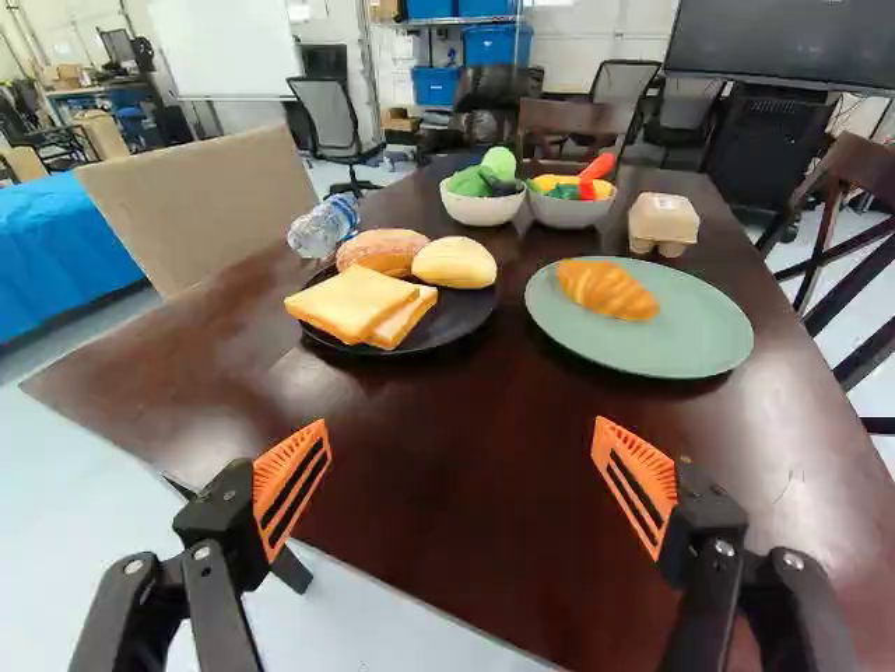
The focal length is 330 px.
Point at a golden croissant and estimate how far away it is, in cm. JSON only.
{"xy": [609, 290], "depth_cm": 40.5}
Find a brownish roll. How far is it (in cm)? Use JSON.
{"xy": [381, 252], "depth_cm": 45.3}
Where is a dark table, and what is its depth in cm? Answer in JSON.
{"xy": [462, 419], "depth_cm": 29.8}
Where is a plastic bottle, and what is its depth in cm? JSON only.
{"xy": [323, 226], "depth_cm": 52.6}
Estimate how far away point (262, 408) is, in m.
0.307
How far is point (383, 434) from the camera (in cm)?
28.5
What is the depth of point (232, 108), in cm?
411.9
